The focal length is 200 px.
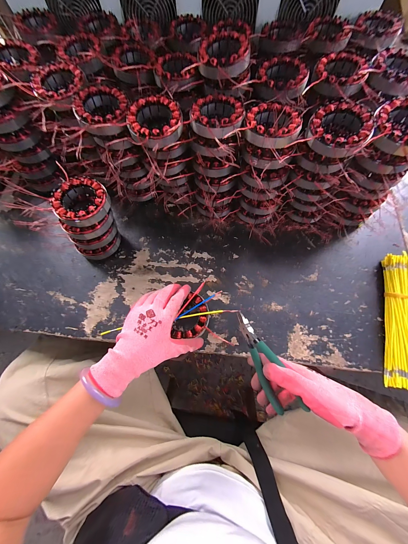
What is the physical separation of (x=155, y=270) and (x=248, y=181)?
0.812 ft

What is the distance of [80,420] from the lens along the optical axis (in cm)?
25.6

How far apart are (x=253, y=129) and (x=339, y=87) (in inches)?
7.24

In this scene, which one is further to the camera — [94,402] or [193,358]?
[193,358]

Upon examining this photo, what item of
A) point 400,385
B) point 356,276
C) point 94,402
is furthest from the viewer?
point 356,276

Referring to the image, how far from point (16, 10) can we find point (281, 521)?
3.496 feet

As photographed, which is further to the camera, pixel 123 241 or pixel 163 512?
pixel 123 241

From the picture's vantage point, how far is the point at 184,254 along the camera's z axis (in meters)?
0.44

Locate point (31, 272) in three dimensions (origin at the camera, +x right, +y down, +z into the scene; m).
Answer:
(-0.361, 0.001, 0.426)

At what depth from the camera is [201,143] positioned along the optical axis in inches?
13.46

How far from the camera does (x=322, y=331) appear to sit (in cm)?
37.0

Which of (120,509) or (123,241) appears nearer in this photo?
(120,509)

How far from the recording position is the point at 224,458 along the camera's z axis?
382 mm

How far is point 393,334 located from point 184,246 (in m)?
0.41

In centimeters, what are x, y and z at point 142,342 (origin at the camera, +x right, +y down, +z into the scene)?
(-8.7, 9.9, 28.7)

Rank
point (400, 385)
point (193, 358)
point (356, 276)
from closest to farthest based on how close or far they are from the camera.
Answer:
point (400, 385)
point (356, 276)
point (193, 358)

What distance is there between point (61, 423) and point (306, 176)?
1.656 ft

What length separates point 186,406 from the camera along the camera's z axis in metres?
0.81

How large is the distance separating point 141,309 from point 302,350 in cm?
28.3

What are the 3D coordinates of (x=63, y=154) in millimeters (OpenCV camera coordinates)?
(-265, -222, 385)

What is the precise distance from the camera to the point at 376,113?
0.985 ft

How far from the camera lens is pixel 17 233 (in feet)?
1.49

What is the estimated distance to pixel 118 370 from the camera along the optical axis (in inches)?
10.64
